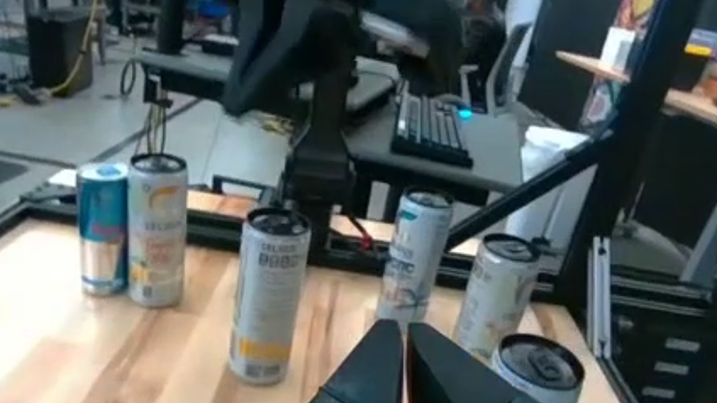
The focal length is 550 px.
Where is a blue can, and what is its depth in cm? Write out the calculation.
Position in the image: (102, 176)
Edges: (101, 165), (101, 295)
Size in pixels = 295 − 165 = 130 px
Real size ≈ 13.8 cm
Distance = focal length × real size / size in pixels = 550 × 13.8 / 130 = 58.4 cm
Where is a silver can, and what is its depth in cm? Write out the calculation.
Position in the image: (426, 207)
Edges: (390, 251), (438, 262)
Size in pixels = √((438 − 390)² + (262 − 251)²) = 49 px
Real size ≈ 5.2 cm
Distance = focal length × real size / size in pixels = 550 × 5.2 / 49 = 58.4 cm
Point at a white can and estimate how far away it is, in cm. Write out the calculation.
Position in the image: (536, 363)
Edges: (500, 342), (578, 392)
Size in pixels = √((578 − 500)² + (392 − 342)²) = 93 px
Real size ≈ 5.4 cm
Distance = focal length × real size / size in pixels = 550 × 5.4 / 93 = 31.9 cm
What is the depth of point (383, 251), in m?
0.764
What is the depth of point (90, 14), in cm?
407.3
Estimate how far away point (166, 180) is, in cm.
52.7
